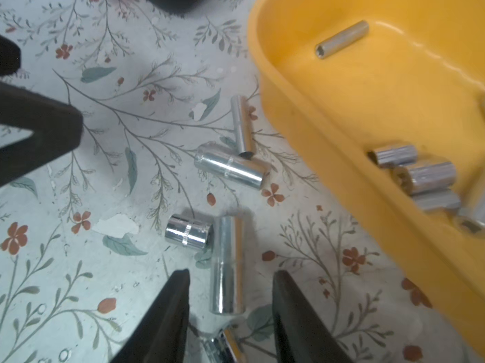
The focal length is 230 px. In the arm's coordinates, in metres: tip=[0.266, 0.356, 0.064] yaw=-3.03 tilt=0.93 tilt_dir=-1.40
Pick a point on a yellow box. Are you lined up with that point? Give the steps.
Yellow box: at (461, 15)
Spot straight below the gripper: (235, 283)
Error right in the picture ~ 0.164 m
Error up in the picture ~ 0.158 m
Picture right, in the arm's axes = (cos(yaw), sin(yaw)) = (cos(-3.03), sin(-3.03)) = (-0.994, -0.111)
Picture up, in the arm's axes = (-sin(yaw), cos(yaw)) = (0.111, -0.994)
Move = error right * picture right + error up * picture up = 0.164 * (-0.994, -0.111) + 0.158 * (0.111, -0.994) = (-0.145, -0.175) m
Target = tip + move = (0.266, 0.356) + (-0.145, -0.175) = (0.121, 0.181) m
Length of the move = sqrt((-0.145)**2 + (-0.175)**2) = 0.227 m
Lined up (within 0.02 m)? 0.227 >= 0.02, so no
